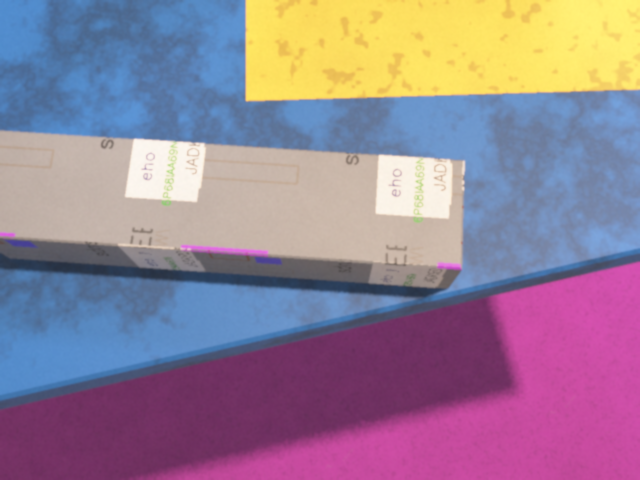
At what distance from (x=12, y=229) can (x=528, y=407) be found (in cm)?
84.5

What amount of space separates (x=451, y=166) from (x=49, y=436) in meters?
0.861

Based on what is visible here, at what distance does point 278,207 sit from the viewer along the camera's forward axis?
0.309 meters

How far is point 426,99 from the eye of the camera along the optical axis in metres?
0.363

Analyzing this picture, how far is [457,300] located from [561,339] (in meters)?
0.743

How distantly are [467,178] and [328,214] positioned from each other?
8.1 cm

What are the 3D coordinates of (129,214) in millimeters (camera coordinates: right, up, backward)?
(-79, 11, -309)

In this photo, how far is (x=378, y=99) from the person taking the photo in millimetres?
363

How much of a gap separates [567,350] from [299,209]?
82.0 centimetres

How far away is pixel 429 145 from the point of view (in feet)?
1.169

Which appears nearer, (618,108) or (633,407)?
(618,108)

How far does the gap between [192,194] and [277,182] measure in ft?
0.117

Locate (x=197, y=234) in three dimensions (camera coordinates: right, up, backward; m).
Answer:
(-0.050, 0.002, -0.306)

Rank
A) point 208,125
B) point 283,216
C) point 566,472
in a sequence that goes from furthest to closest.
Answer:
point 566,472 → point 208,125 → point 283,216

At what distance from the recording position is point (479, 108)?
1.186 ft

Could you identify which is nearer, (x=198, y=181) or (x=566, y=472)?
(x=198, y=181)

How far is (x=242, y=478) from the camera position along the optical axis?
3.247 ft

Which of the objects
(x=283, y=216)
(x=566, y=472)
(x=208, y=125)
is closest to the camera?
(x=283, y=216)

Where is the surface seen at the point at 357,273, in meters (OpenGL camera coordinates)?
(0.016, -0.014, -0.321)

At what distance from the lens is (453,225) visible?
0.306 metres

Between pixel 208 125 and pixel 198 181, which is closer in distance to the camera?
pixel 198 181

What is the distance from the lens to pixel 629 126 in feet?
1.175

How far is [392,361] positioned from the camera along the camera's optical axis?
103.0 cm
